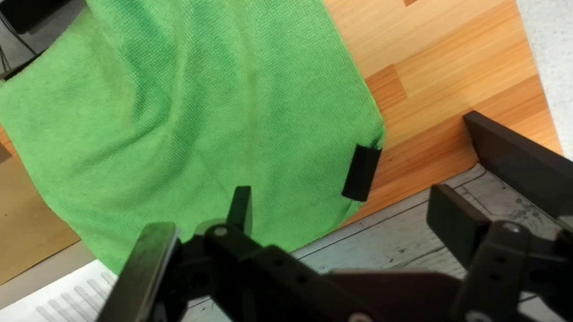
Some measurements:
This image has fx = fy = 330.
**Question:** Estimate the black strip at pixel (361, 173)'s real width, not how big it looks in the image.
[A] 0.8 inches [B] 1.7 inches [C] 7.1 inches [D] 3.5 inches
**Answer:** [A] 0.8 inches

